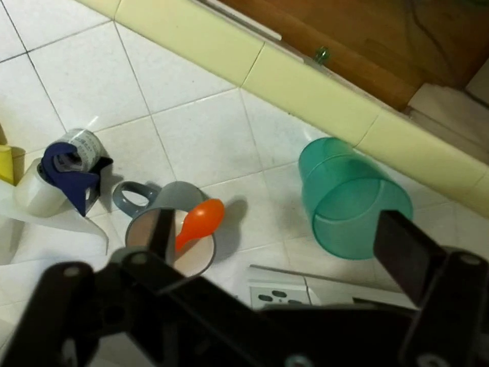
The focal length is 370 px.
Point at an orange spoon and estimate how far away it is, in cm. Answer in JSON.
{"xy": [202, 220], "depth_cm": 37.9}
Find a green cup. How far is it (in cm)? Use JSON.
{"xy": [335, 205], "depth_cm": 41.2}
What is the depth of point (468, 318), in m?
0.084
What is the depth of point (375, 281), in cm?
53.2
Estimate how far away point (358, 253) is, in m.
0.353
